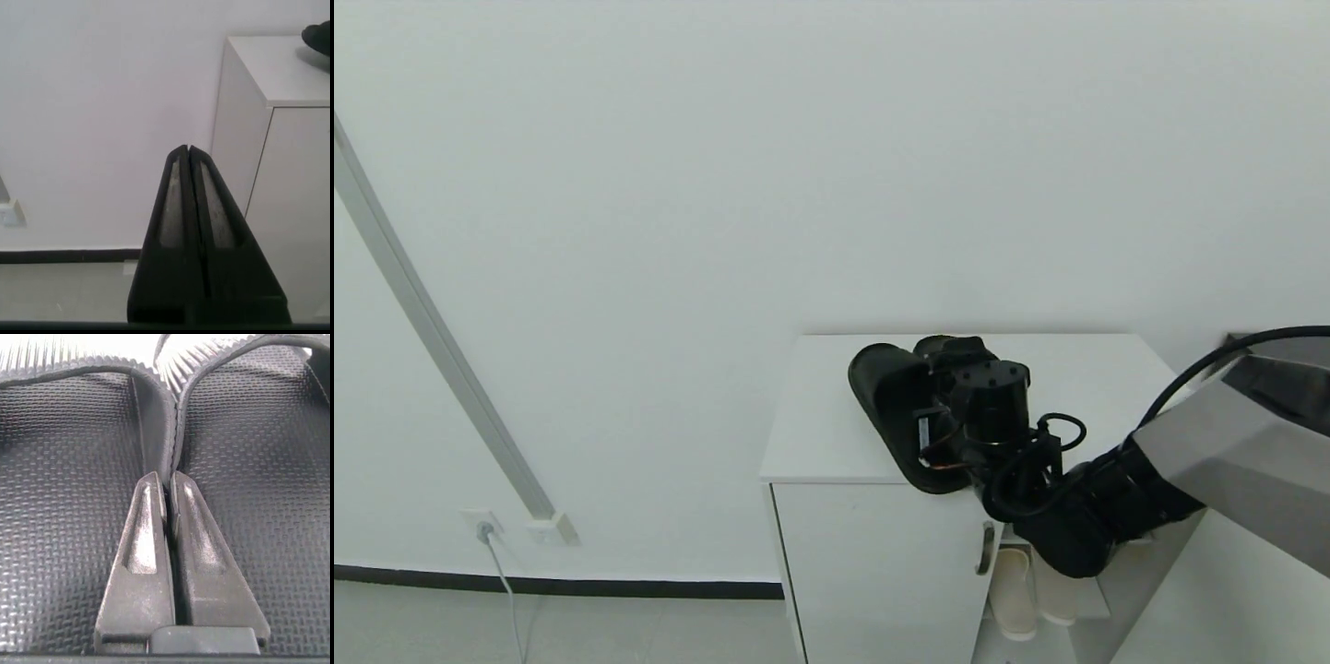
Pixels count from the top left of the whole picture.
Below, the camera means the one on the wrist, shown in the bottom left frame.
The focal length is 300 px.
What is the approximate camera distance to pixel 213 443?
0.25 meters

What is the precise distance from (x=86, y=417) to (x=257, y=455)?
145mm

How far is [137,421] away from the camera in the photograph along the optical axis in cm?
25.0

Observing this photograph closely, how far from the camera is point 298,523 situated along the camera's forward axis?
0.771 ft

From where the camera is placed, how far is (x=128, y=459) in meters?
0.24

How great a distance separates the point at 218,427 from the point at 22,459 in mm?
162

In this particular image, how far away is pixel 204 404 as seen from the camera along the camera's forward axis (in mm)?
266

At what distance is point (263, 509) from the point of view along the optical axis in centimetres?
23.6

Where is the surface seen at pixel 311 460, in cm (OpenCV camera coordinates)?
(12.1, -3.2, 25.6)

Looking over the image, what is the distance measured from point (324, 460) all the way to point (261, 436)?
0.179 feet

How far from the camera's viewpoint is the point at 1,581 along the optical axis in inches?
5.53

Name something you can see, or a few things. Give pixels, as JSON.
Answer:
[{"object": "black slippers", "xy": [36, 517]}]

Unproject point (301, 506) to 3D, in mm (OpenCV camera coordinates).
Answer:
(105, 6, 240)

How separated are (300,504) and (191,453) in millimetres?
94

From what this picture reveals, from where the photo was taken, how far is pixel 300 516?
0.24m
